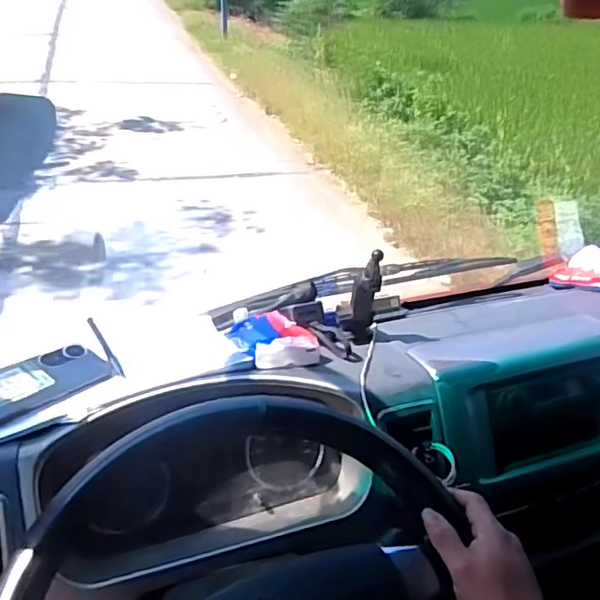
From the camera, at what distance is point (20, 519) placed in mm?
582

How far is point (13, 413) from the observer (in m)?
0.649

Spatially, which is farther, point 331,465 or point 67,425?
point 331,465

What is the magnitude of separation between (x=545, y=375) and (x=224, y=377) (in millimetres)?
414

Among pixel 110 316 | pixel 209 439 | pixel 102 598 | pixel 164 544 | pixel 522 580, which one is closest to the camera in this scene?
pixel 522 580

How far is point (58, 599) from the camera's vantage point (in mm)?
588

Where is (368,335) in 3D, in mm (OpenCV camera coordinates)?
(101, 52, 823)

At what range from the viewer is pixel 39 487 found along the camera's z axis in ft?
1.945

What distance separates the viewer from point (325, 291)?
94.6cm

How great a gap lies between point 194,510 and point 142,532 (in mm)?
62

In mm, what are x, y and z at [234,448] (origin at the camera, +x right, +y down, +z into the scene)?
(-83, 192, 749)

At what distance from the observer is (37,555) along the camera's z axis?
0.475 metres

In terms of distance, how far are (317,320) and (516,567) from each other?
1.386 ft

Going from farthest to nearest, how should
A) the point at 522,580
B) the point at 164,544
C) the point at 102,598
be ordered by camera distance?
the point at 164,544
the point at 102,598
the point at 522,580

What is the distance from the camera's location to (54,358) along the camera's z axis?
73.1cm

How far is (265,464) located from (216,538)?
4.69 inches

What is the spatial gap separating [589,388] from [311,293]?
0.421 meters

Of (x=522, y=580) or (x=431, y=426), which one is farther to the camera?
(x=431, y=426)

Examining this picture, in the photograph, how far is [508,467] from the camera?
0.711 m

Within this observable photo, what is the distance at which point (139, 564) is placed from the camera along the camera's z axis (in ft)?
2.070

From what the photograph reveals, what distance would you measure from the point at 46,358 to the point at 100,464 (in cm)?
24.1

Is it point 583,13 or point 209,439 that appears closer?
point 583,13

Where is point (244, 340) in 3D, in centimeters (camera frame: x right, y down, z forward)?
(-7.1, 5.4, 75.7)
